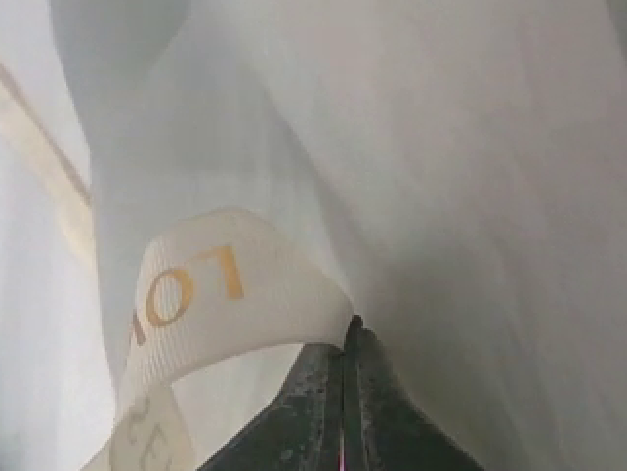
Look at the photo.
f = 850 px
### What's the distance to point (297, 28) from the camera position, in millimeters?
225 millimeters

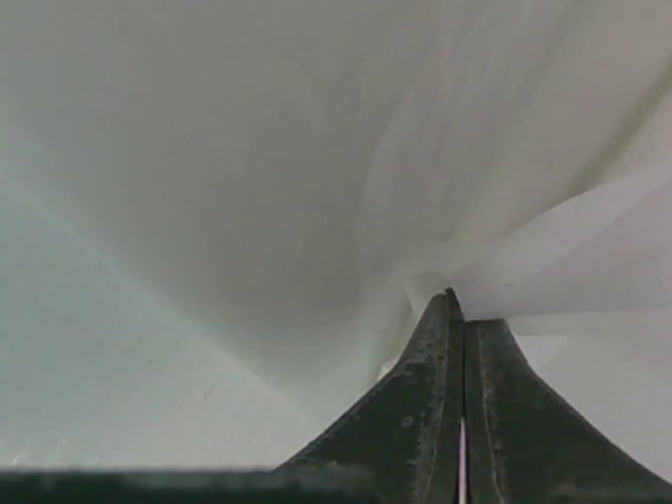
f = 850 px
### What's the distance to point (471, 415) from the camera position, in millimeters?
94 millimeters

